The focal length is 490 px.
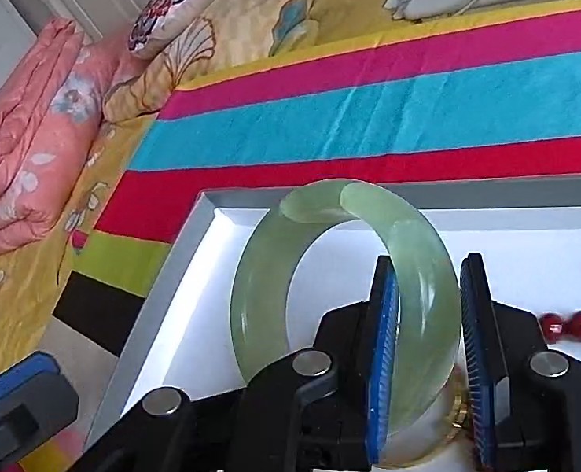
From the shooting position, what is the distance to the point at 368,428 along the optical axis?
0.233 ft

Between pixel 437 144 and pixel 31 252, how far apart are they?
1044 millimetres

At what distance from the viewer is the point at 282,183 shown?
0.301 metres

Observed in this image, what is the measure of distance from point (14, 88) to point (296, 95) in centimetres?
100.2

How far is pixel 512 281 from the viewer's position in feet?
0.568

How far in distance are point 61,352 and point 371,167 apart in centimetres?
28.6

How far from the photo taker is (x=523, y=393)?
71 mm

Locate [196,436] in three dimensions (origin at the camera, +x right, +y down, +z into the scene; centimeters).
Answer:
(-1.8, 3.5, 7.9)

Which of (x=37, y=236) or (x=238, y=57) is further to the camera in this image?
(x=37, y=236)

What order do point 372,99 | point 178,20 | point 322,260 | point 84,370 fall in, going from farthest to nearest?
point 178,20
point 84,370
point 372,99
point 322,260

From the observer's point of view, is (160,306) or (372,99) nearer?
(160,306)

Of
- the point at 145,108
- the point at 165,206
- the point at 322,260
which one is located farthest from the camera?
the point at 145,108

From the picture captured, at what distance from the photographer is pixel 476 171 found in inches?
8.59

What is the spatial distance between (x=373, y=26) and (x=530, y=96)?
1.735ft

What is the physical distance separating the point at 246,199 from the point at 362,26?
546 millimetres

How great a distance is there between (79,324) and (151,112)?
73.1cm

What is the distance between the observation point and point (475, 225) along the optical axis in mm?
192

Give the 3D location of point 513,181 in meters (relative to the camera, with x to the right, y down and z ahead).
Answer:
(0.082, -0.019, 0.165)

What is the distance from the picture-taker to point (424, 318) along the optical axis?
0.119 m

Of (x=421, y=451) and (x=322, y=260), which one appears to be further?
(x=322, y=260)

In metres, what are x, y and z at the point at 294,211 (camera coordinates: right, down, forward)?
(0.001, -0.008, 0.154)

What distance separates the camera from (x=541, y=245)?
0.565ft

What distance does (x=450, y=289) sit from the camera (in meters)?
0.121
